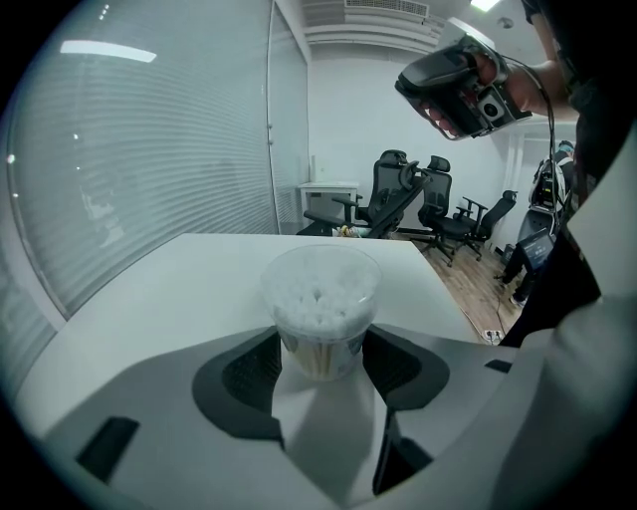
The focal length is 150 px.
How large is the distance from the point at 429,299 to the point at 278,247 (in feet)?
0.781

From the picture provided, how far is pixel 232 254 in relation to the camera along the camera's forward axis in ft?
0.808

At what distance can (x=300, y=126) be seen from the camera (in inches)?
48.40

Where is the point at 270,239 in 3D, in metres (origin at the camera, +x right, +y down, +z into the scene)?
(-0.098, -0.029, 0.289)

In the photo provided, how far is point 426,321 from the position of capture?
120mm

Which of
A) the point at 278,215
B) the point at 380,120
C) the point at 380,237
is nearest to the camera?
the point at 380,237

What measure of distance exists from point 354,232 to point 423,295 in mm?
940

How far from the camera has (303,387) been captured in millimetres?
84

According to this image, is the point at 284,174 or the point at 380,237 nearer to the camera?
the point at 380,237

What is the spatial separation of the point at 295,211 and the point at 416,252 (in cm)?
125.0

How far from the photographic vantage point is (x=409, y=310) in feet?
0.438

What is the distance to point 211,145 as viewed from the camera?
410 millimetres

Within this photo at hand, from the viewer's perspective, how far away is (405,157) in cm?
113.9

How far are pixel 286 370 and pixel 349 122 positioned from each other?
221.2cm

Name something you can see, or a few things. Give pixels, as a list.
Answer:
- clear round cotton swab container [321,298]

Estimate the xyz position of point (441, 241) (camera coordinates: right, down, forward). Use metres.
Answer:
(1.514, -0.156, 1.563)

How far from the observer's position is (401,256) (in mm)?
219

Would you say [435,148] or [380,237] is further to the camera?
[435,148]
